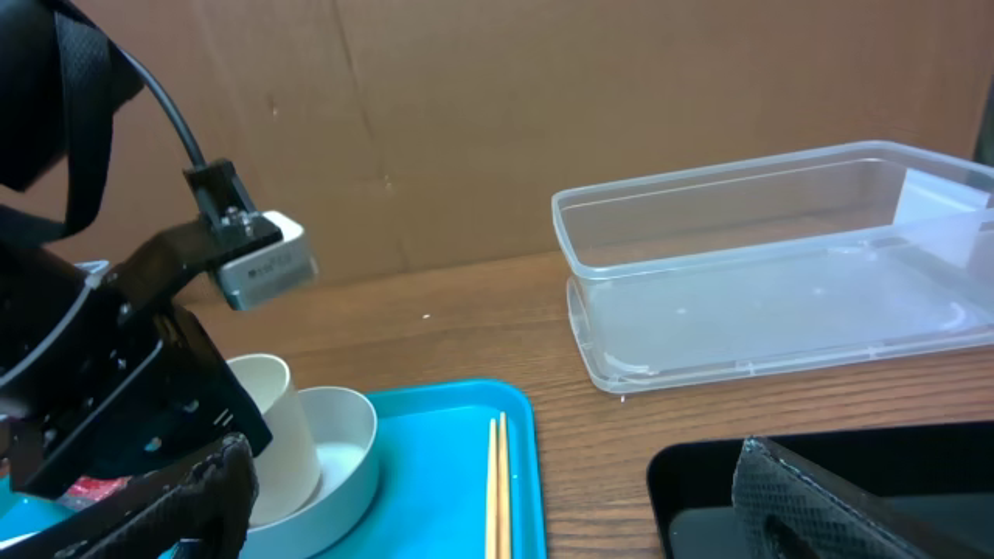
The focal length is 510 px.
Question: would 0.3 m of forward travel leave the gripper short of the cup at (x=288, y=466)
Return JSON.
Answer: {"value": false}

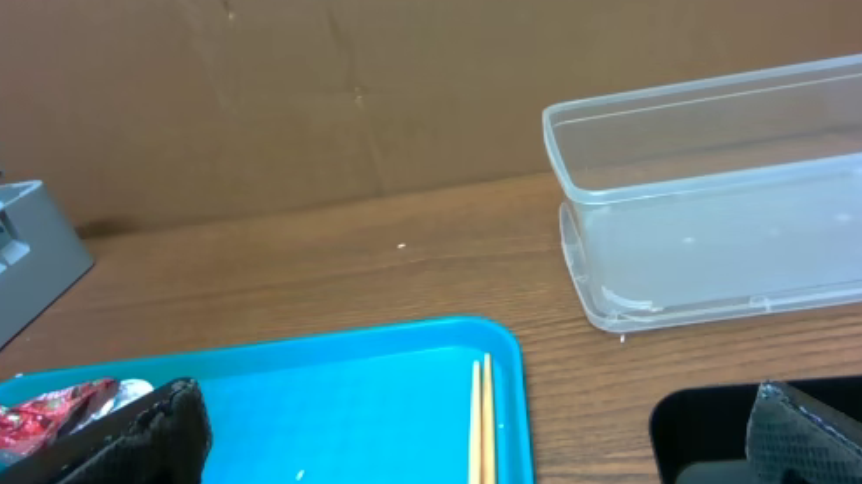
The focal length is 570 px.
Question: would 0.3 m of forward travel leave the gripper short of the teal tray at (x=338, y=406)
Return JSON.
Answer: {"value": false}

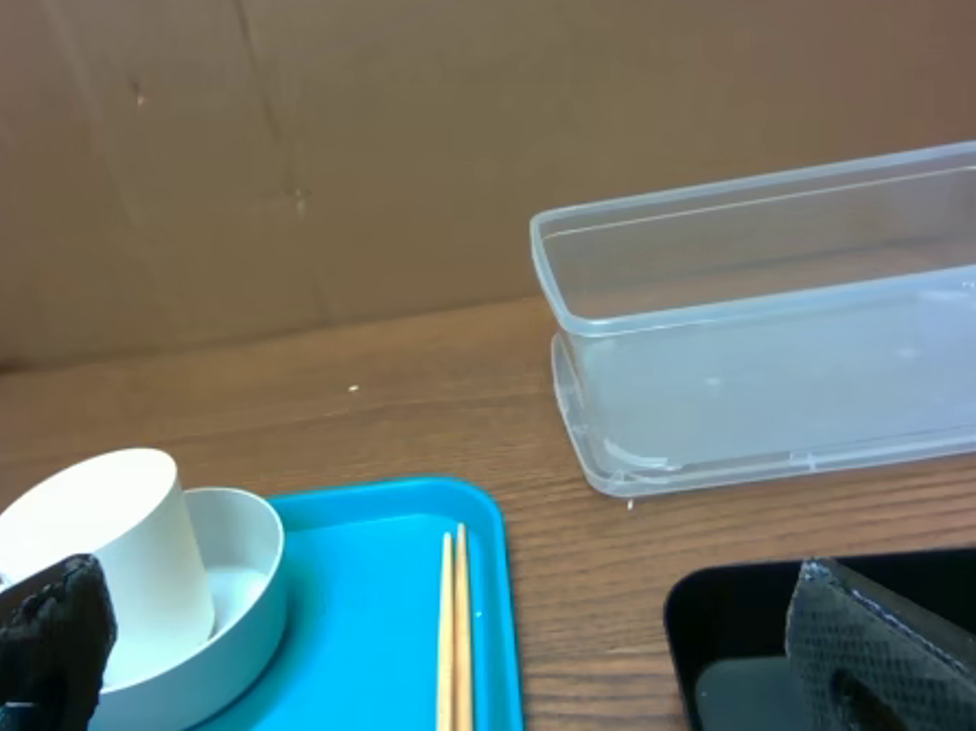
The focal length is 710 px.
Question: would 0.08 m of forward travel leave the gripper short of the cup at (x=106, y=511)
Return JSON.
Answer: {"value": true}

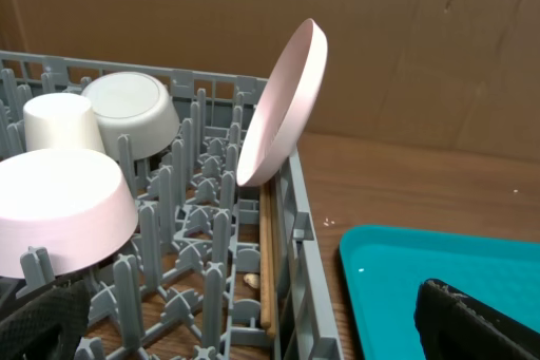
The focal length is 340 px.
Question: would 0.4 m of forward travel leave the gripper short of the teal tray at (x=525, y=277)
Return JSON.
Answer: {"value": false}

